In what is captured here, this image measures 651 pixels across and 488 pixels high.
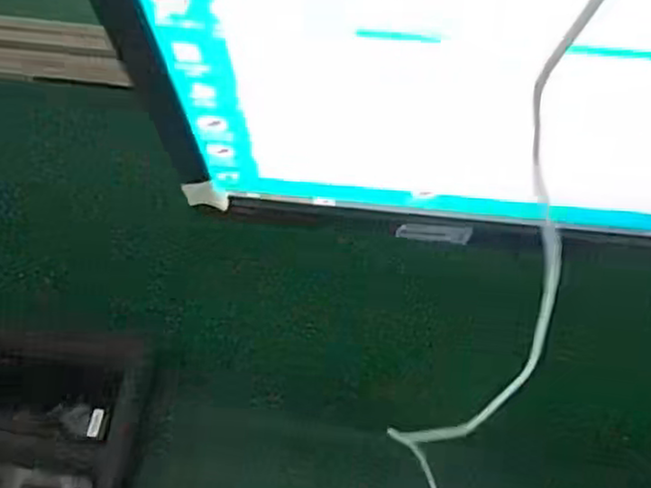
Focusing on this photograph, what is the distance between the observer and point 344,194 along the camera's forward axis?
37.4 centimetres

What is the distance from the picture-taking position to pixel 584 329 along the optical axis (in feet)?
2.556

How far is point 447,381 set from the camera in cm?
73.7

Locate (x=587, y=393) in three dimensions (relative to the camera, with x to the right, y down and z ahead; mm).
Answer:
(294, 172, 783)

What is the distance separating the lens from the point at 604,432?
0.775 meters

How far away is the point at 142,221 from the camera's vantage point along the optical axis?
2.549ft

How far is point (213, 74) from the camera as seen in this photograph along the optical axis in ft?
0.901

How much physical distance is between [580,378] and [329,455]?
29.5cm

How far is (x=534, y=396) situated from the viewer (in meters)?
0.780

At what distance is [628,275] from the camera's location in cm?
76.4

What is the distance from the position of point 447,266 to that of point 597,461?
0.924 ft

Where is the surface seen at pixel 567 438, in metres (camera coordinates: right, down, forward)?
(0.272, 0.223, 0.775)

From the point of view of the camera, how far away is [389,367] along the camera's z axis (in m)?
0.757

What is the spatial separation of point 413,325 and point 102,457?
377 millimetres

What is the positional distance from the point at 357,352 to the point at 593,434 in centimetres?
28.2

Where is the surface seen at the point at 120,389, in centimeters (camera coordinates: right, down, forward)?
(-23.6, 16.9, 76.7)

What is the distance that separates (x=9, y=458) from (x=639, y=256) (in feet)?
2.373
